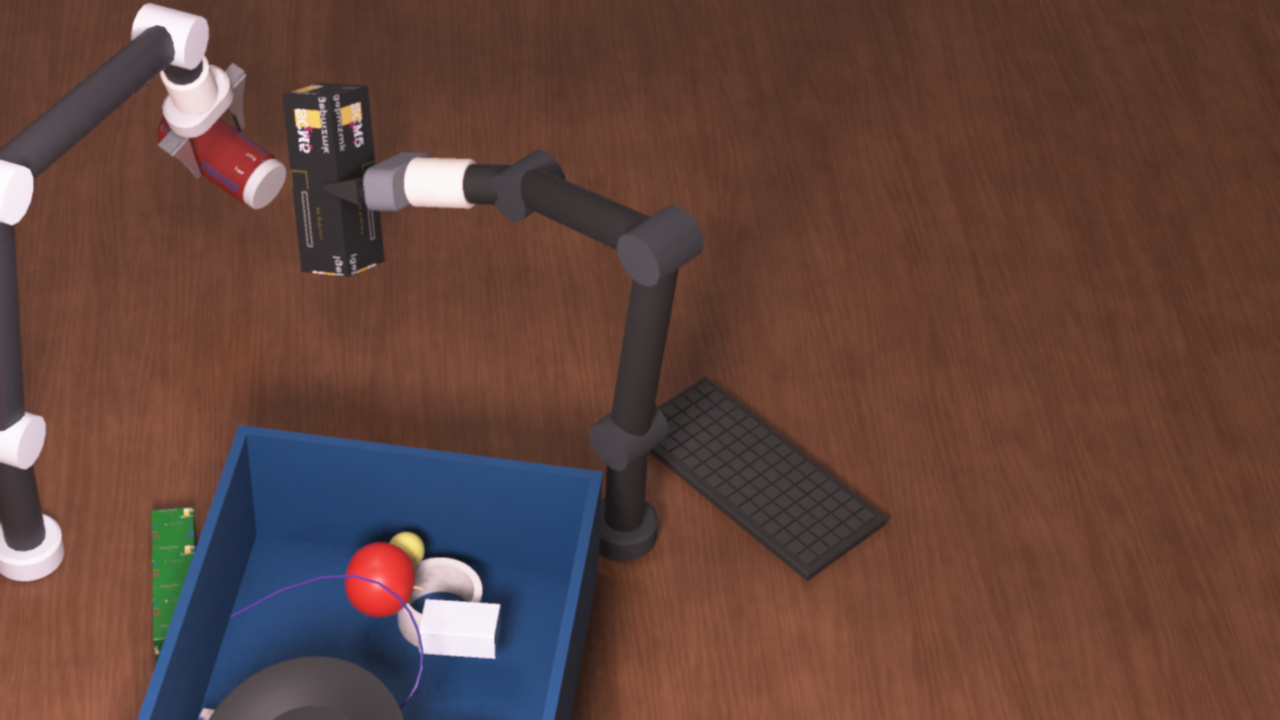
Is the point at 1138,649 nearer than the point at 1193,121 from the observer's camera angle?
Yes

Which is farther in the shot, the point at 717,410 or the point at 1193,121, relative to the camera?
the point at 1193,121

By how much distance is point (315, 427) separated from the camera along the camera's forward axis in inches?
115.16

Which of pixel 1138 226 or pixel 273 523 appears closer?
pixel 273 523

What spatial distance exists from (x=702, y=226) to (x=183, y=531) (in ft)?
2.707

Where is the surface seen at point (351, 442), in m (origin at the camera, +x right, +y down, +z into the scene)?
(-0.312, 0.089, 2.680)

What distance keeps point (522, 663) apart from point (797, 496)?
1.287 feet

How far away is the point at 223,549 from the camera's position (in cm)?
264.1

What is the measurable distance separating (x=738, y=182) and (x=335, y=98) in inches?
26.08

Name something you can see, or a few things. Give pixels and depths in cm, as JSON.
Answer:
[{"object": "box", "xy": [329, 158], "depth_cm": 282.7}]

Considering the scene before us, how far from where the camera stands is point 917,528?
2854 mm

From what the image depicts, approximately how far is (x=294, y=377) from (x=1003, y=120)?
1056mm

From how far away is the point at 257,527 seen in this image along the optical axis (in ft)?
9.157

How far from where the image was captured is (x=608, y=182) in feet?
10.685

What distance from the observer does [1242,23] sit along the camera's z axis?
356.1cm

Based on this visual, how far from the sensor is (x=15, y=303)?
2519 mm

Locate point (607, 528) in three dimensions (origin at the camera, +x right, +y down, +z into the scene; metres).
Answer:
(-0.037, 0.190, 2.787)

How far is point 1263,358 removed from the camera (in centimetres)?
307.6
